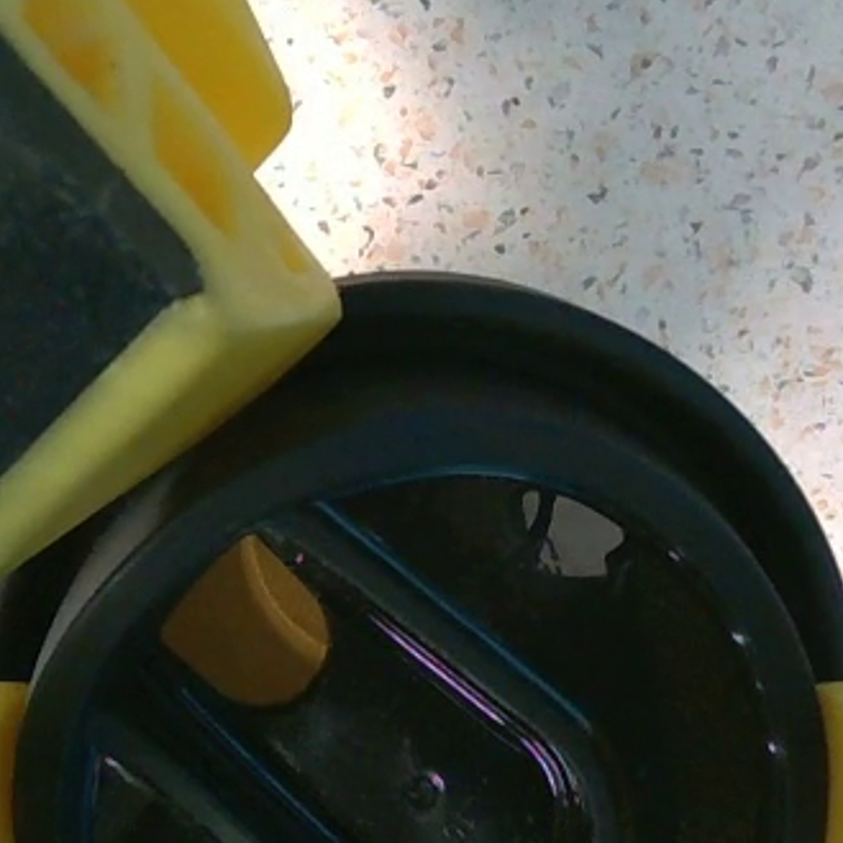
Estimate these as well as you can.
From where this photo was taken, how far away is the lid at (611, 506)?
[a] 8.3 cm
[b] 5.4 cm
a
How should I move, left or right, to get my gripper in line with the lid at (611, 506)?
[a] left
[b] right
b
